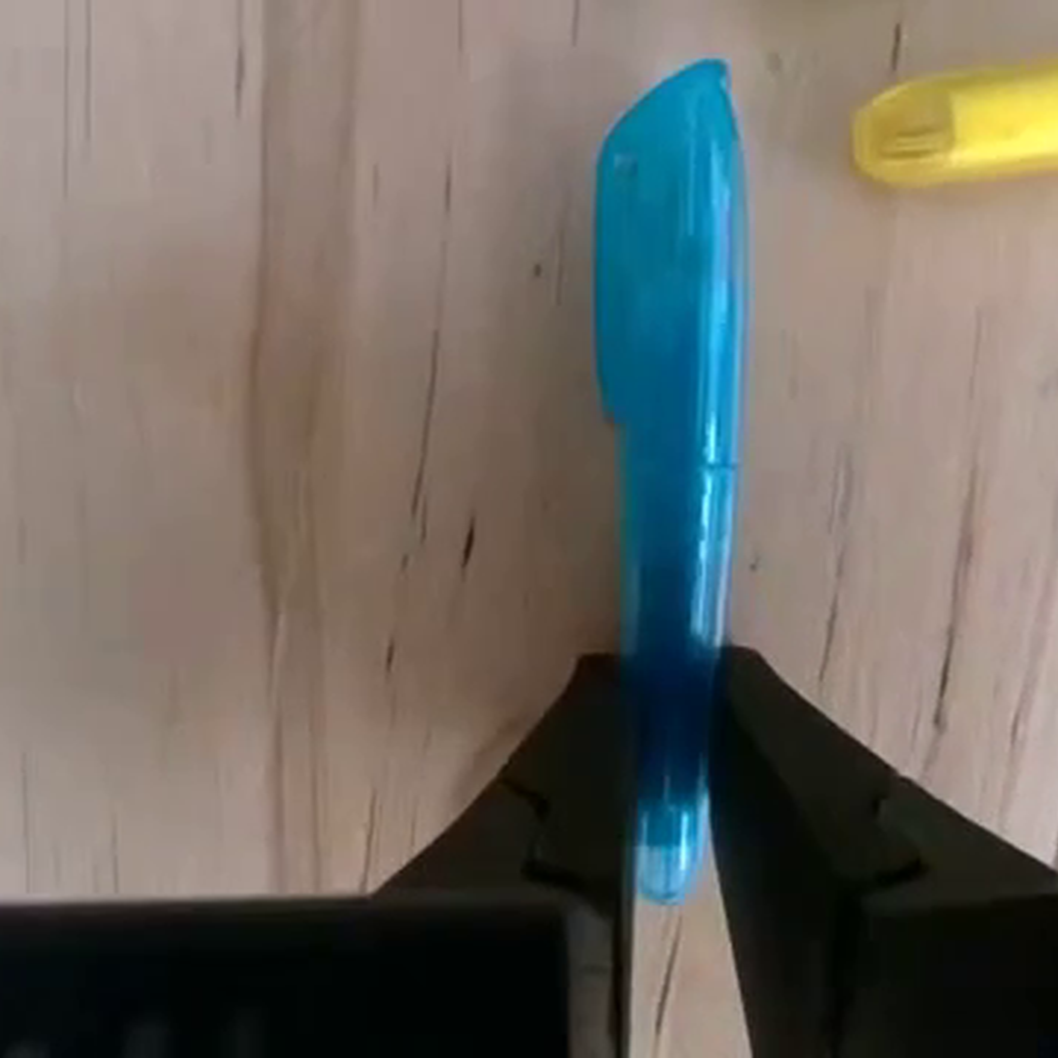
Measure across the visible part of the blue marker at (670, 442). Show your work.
Real span ~ 7.3 cm
Edge pixels: (670, 77), (670, 903)
Apparent span = 903 - 77 = 826 px
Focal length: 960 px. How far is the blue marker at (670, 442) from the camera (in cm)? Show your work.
Depth = focal length * real span / apparent span = 960 * 7.3 / 826 = 8.5 cm
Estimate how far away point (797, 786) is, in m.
0.07
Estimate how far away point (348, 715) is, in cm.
8.8
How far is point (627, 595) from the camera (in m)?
0.09
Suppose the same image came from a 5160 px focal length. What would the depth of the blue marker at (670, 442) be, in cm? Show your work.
Depth = focal length * real span / apparent span = 5160 * 7.3 / 826 = 45.6 cm
